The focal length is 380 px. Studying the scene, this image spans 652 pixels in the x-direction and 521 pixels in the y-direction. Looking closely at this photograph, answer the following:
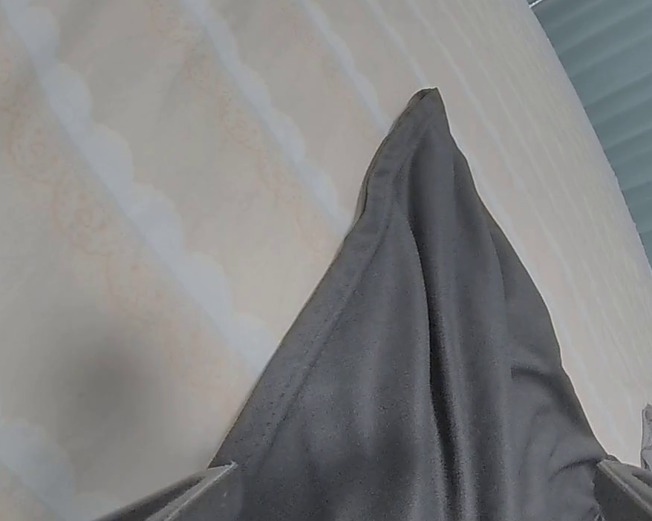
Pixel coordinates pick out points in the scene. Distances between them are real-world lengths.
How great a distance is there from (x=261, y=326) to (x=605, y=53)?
4.892ft

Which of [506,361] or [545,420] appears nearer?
[506,361]

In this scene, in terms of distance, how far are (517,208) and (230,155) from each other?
0.27m

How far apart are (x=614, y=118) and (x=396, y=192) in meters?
1.41

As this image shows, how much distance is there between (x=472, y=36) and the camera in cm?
39.2

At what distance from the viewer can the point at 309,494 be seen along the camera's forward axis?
12.5 centimetres

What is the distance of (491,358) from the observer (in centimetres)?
19.9

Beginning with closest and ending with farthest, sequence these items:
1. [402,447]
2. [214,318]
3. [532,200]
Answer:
[214,318] → [402,447] → [532,200]

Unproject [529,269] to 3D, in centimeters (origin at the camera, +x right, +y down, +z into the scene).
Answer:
(17.2, 0.7, 29.8)

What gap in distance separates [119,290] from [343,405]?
0.09 metres

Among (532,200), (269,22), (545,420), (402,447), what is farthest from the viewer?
(532,200)

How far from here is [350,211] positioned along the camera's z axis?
187 mm

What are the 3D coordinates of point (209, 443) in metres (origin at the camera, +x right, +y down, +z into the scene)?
(-0.040, 0.058, 0.118)

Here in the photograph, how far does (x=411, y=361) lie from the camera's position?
17.1 centimetres

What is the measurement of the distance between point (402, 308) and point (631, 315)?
63.1cm

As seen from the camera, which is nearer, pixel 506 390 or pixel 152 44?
pixel 152 44

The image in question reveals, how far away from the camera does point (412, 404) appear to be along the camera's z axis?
6.39 inches

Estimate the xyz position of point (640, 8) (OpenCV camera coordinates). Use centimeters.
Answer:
(96.8, -86.6, 85.9)

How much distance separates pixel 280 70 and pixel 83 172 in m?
0.11

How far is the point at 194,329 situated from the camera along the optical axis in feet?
0.42

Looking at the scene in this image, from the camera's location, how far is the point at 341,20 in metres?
0.23

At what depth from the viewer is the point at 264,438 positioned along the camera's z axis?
0.12 meters

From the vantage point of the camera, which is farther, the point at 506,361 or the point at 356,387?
the point at 506,361
